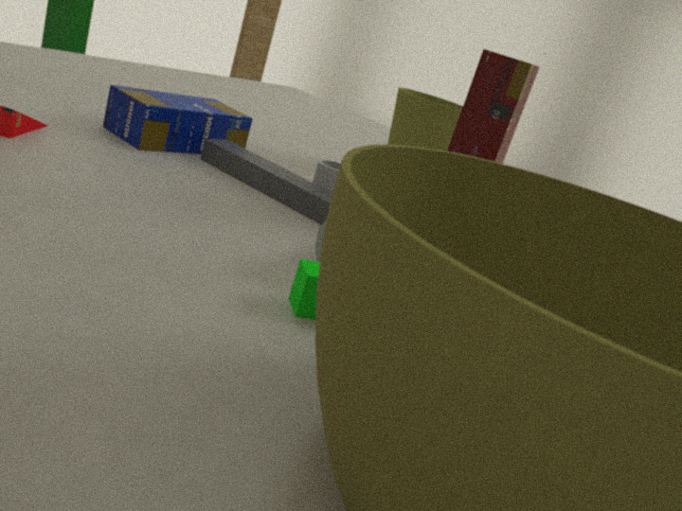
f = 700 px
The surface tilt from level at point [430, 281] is 88 deg.
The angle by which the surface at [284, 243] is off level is 0 deg.
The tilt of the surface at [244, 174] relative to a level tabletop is 90 deg.
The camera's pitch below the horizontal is 19 deg.
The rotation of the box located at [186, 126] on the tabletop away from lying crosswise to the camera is 46 deg.
